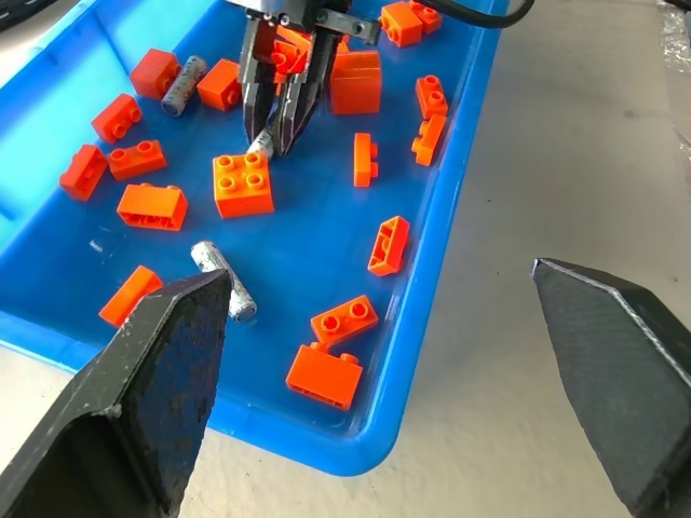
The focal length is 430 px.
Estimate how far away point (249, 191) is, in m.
0.23
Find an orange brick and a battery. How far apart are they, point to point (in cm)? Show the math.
Orange brick: at (241, 177), depth ≈ 23.1 cm
Battery: at (184, 86), depth ≈ 27.2 cm
Difference across the image ≈ 8.2 cm
Depth difference = 27.2 − 23.1 = 4.1 cm
Total distance = √(difference across the image² + depth difference²) = √(8.2² + 4.1²) = 9.2 cm
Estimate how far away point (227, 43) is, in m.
0.31
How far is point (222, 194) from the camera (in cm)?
22.5
